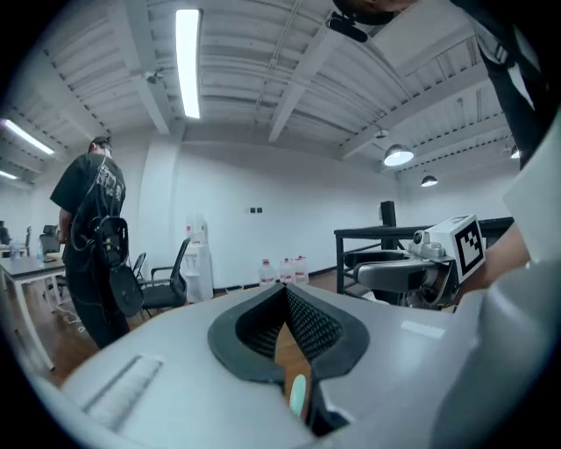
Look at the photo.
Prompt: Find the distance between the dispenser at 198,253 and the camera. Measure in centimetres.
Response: about 152.4cm

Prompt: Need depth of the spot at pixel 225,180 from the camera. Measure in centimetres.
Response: about 198.4cm

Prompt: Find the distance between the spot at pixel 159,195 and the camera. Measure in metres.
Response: about 1.455m

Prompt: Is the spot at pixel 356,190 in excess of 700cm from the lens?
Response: no

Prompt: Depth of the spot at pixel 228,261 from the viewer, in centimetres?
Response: about 196.0cm

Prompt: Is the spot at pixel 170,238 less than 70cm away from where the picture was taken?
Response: no

